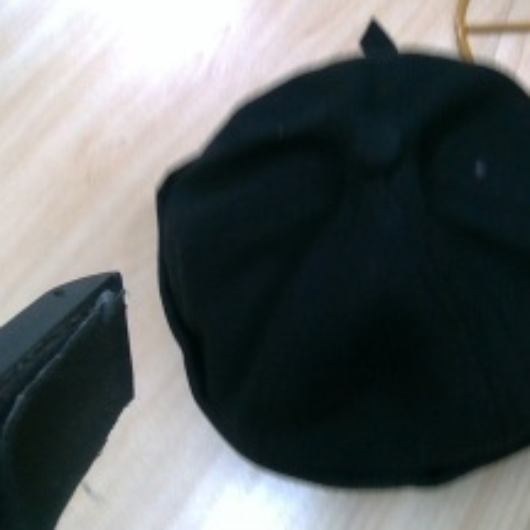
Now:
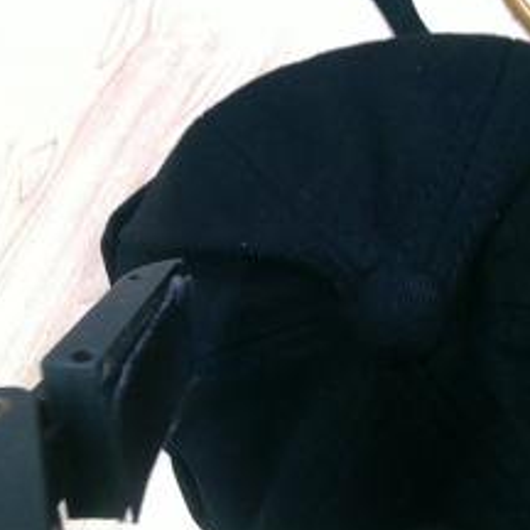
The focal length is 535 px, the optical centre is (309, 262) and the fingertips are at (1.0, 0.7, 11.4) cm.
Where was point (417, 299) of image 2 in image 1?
[387, 133]
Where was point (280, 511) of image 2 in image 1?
[279, 348]
